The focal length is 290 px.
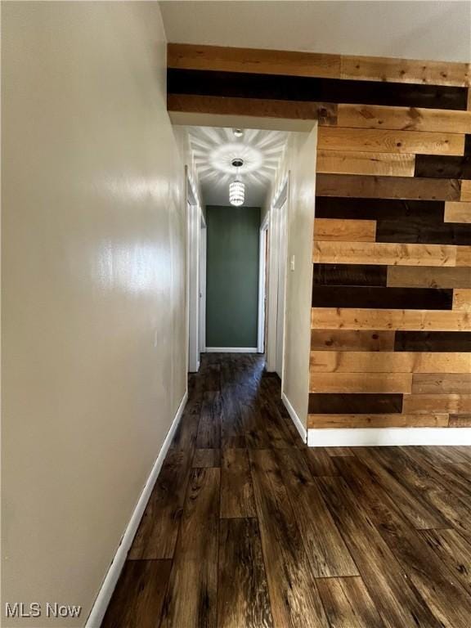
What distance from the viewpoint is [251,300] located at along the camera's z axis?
4.92m

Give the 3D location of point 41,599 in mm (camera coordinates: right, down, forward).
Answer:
(-434, 638, 658)

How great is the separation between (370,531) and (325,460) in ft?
1.78

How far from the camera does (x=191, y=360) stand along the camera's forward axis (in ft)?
11.9

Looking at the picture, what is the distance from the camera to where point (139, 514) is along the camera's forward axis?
52.1 inches

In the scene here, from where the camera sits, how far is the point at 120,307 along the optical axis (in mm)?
1081

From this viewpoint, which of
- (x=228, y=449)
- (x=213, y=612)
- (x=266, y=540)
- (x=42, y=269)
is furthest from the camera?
(x=228, y=449)

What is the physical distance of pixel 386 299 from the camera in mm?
1996

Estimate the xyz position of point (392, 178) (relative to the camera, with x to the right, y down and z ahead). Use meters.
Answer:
(1.04, -0.89, 1.94)

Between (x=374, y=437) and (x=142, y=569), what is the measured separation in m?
1.62

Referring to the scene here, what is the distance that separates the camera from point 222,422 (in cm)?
235

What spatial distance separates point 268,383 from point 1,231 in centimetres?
307

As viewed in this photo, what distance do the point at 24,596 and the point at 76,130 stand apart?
42.2 inches

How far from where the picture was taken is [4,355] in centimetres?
55

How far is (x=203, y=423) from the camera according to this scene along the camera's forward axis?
91.7 inches

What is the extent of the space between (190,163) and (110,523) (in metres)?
2.79

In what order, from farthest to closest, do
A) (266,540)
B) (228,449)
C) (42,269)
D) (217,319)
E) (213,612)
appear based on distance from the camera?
(217,319) > (228,449) > (266,540) > (213,612) > (42,269)

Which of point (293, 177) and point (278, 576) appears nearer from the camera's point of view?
point (278, 576)

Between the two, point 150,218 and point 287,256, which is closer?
point 150,218

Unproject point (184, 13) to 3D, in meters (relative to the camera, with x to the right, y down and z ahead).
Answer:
(-0.28, -1.64, 1.61)

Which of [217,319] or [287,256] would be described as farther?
[217,319]

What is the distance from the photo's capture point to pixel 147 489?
1.46 meters

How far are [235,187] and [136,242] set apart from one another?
2474 millimetres
